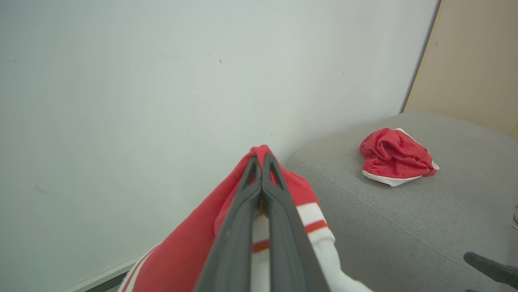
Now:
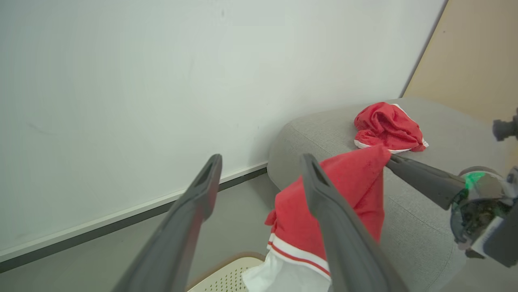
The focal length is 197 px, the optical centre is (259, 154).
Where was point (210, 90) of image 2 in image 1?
[212, 131]
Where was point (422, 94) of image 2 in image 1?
[423, 107]
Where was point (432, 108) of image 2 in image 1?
[437, 123]
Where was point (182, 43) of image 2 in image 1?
[182, 92]
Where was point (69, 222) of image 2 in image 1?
[77, 276]
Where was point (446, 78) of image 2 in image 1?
[445, 90]
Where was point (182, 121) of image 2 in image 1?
[186, 164]
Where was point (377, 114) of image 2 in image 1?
[382, 142]
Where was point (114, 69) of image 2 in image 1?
[117, 124]
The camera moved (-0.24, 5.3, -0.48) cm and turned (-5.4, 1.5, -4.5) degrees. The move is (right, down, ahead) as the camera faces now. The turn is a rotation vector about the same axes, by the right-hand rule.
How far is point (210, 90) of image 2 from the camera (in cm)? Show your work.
Match in image 1: (212, 131)
Lens distortion: small
Corrected for the turn = (212, 131) rotated by (5.4, -1.5, 4.5) degrees = (208, 108)
Disparity in y = 108 − 90 = 18 px
Pixels from centre = 108 − 154 = -46 px
Depth = (focal length × move down − pixels from centre × move ahead) / disparity = (197 × 5.3 − (-46) × (-0.48)) / 18 = (1044.1 − 22.08) / 18 = 1022.02 / 18 = 56.8 cm
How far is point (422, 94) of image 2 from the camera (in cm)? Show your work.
Match in image 1: (423, 107)
Lens distortion: too large to triangulate
Depth ≈ 123.8 cm
